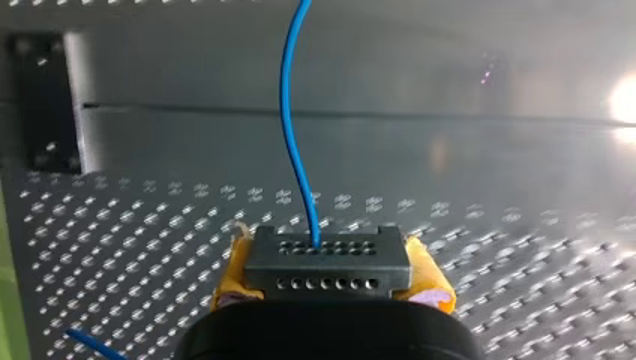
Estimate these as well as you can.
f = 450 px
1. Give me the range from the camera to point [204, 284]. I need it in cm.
32.7
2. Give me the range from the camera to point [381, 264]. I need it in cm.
10.8
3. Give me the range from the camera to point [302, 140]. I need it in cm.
28.3
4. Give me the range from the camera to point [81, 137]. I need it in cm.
32.1
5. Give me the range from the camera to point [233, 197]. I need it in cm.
30.5
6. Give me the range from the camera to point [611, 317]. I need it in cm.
26.3
